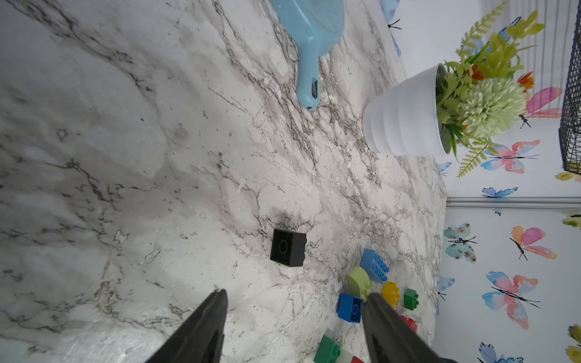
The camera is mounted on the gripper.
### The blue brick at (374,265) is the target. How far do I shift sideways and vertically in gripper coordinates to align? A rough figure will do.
right 136 millimeters; down 178 millimeters

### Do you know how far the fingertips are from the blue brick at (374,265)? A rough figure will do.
approximately 291 millimeters

